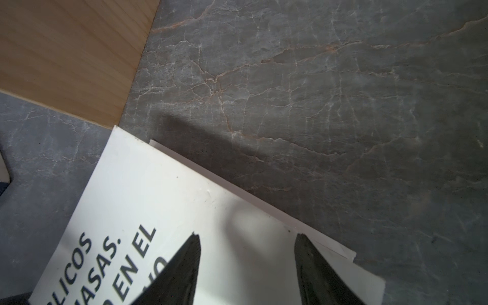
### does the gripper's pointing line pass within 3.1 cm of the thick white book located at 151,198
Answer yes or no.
no

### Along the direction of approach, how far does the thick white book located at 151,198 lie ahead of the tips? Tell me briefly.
Estimated 4.0 cm.

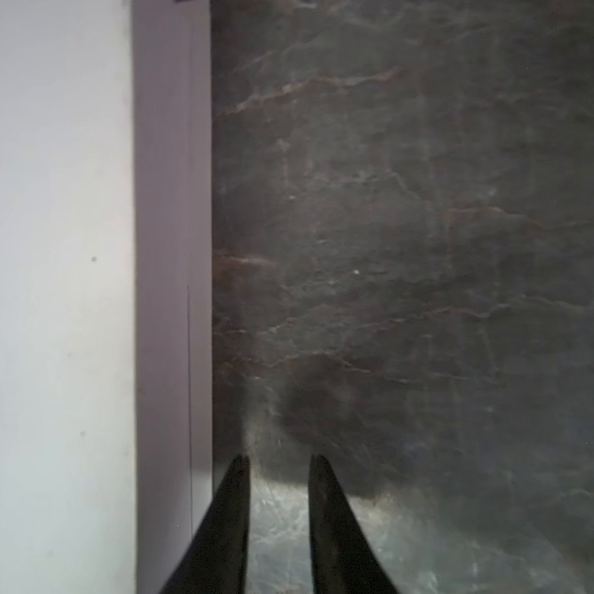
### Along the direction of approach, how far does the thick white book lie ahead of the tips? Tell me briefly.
Estimated 2.4 cm.

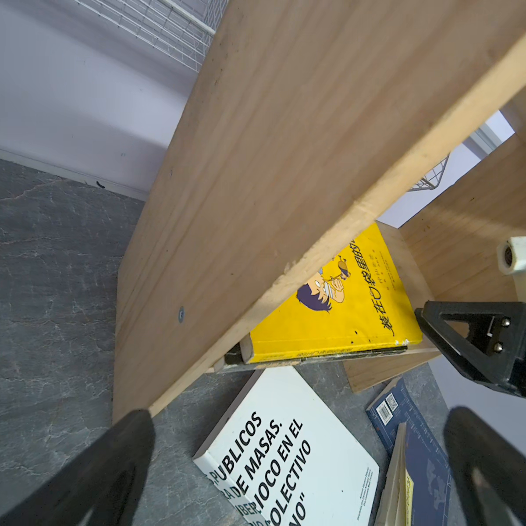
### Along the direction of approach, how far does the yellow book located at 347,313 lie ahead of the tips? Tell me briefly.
Estimated 14.2 cm.

